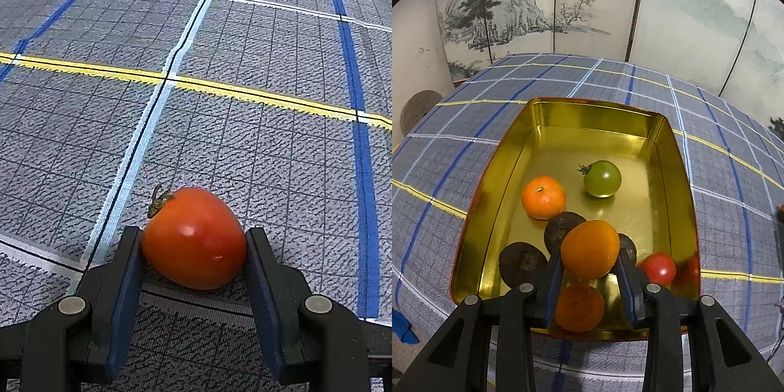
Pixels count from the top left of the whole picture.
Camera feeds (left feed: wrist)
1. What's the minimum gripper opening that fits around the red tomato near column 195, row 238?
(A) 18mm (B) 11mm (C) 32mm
(C) 32mm
